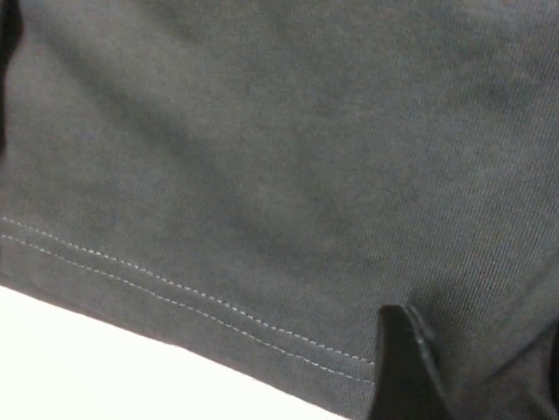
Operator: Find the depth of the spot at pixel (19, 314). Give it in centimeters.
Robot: 19.6 centimeters from the camera.
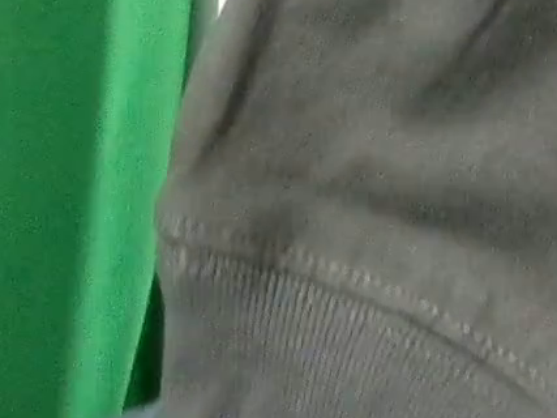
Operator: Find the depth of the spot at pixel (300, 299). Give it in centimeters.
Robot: 20.9 centimeters from the camera.
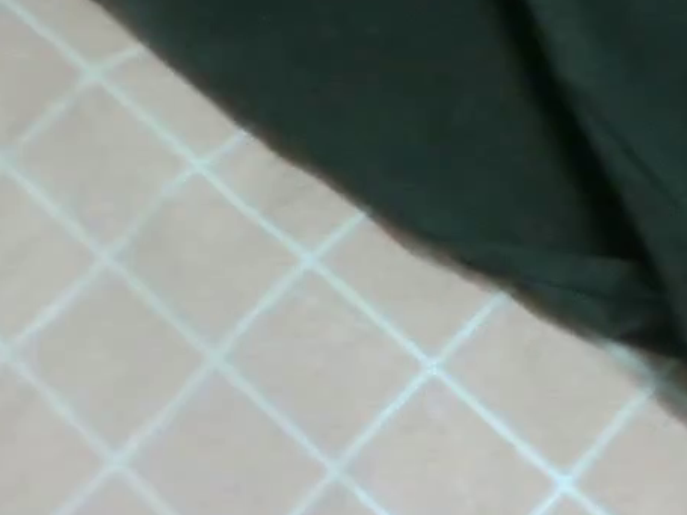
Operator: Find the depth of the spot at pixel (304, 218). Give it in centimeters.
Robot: 41.6 centimeters from the camera.
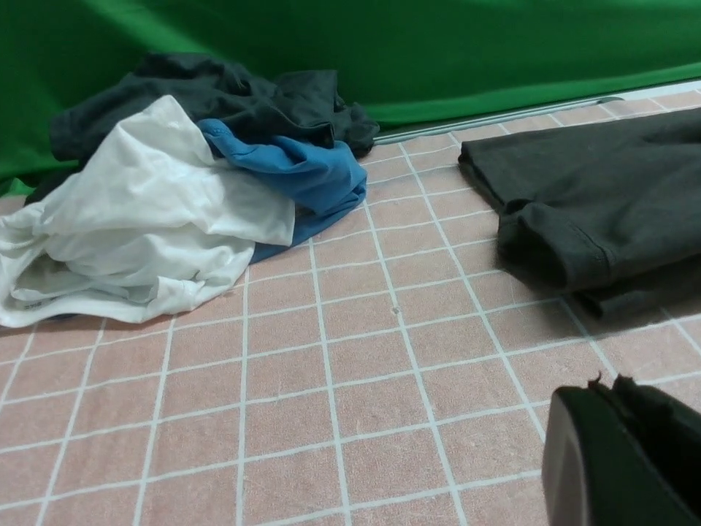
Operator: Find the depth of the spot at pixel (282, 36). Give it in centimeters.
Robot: 60.3 centimeters from the camera.
